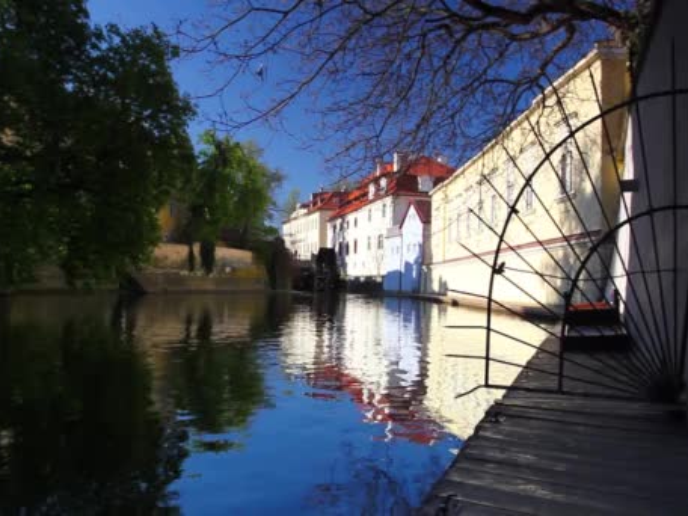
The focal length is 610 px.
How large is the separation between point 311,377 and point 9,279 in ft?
44.9

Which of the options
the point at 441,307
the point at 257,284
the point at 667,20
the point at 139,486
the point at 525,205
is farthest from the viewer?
the point at 257,284

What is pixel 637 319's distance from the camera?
22.0 feet

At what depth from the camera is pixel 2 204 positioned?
15.6 m

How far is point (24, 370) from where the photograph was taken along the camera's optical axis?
7.82 metres

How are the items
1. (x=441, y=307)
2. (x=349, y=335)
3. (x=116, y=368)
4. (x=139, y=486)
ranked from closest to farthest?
(x=139, y=486)
(x=116, y=368)
(x=349, y=335)
(x=441, y=307)

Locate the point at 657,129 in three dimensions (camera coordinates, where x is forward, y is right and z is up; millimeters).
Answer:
(5981, 3023, 1247)

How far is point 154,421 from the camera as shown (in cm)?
542

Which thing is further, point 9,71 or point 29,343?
point 9,71

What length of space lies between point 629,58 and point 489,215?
1404cm

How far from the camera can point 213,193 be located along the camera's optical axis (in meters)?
43.5

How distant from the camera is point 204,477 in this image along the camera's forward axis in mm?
4030

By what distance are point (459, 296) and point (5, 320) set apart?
1925 centimetres

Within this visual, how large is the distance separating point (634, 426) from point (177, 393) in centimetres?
481

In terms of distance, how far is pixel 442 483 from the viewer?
227 centimetres

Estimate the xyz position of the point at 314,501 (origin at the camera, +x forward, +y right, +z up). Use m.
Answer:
(3.72, -0.18, -1.49)

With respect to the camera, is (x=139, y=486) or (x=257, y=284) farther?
(x=257, y=284)

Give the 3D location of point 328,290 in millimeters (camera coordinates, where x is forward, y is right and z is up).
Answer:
(46453, -1228, -2482)

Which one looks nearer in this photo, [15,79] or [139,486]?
[139,486]

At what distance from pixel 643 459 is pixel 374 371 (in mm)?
5872

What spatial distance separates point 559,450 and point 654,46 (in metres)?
4.28

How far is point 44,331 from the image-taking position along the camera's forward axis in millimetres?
12867

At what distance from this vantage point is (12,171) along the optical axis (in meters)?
15.8
